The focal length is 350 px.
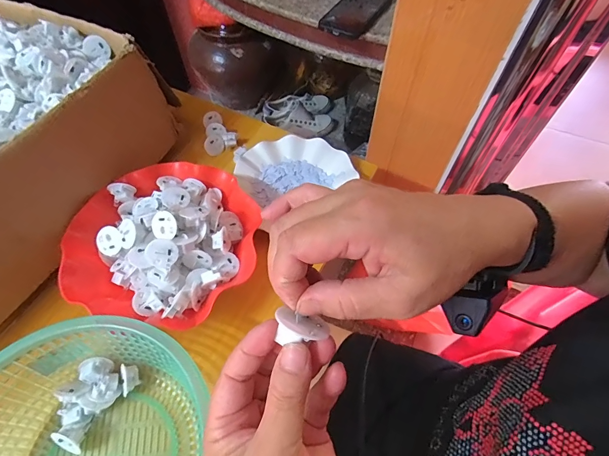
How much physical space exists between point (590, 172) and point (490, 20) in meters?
1.136

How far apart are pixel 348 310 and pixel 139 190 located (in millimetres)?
385

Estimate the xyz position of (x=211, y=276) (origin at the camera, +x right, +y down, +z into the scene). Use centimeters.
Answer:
(-10.5, 5.5, 39.0)

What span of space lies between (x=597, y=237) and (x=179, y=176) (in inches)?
18.10

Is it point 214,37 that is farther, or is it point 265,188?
point 214,37

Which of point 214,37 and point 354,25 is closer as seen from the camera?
point 354,25

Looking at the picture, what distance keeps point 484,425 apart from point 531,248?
0.407ft

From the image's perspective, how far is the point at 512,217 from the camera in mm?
222

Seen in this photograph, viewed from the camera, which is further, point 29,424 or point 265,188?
point 265,188

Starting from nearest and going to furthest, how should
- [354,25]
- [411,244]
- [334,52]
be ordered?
[411,244] < [334,52] < [354,25]

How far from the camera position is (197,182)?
460 mm

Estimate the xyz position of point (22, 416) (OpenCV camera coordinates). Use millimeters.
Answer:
(-282, 189, 348)

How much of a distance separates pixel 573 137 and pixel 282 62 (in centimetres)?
106.2

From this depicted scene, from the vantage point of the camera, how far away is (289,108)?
1.186 m

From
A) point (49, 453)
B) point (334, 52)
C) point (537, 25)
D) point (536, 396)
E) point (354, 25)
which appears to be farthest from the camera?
point (354, 25)

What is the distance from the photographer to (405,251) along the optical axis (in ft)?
0.564

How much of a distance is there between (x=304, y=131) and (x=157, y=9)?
0.948 meters

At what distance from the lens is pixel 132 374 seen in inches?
14.32

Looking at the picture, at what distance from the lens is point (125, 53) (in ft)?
1.446

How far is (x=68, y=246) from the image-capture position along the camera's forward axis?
0.398 meters

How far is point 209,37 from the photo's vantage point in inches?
41.60

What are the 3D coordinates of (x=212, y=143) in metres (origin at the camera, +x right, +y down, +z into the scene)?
(-0.147, -0.136, 0.556)

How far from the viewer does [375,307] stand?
17.9 cm
